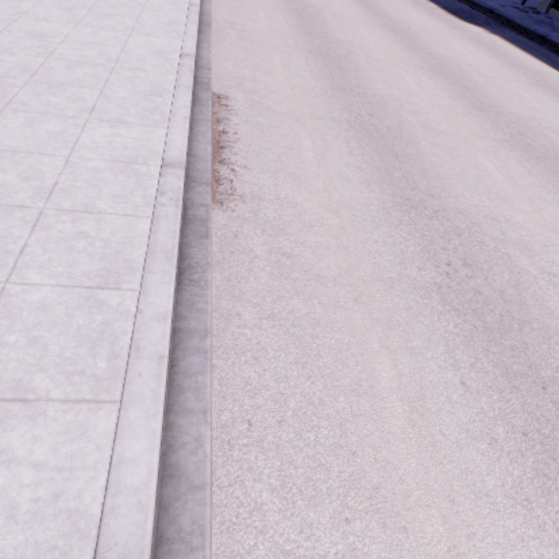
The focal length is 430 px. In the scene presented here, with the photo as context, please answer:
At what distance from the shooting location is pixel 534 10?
26.5 metres

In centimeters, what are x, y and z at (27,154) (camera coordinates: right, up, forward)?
(-342, 169, 563)

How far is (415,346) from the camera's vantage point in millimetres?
4821

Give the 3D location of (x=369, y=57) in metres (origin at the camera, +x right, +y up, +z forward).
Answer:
(2.69, 6.79, 13.35)

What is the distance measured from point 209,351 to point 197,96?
6339 millimetres

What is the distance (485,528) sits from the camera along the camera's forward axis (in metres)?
3.52

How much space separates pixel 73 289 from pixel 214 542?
2.57m

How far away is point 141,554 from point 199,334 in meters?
1.99

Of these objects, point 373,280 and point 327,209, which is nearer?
point 373,280

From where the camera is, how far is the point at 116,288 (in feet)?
13.8

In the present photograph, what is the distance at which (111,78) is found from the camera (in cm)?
799

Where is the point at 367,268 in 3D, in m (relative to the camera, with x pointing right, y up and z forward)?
(1.12, 0.15, 5.68)

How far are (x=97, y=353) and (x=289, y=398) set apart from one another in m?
1.76

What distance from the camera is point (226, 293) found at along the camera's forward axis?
4835 mm

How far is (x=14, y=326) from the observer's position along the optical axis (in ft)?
12.0

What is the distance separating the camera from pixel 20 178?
17.1ft

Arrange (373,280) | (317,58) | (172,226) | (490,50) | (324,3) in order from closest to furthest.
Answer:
(172,226)
(373,280)
(317,58)
(490,50)
(324,3)

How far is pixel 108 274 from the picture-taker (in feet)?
14.2

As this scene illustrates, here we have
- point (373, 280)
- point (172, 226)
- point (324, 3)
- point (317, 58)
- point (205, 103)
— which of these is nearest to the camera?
point (172, 226)

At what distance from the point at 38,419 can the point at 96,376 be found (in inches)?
20.5

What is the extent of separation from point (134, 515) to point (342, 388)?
7.11 ft

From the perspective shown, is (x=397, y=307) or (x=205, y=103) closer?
(x=397, y=307)

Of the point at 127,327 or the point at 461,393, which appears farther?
the point at 461,393
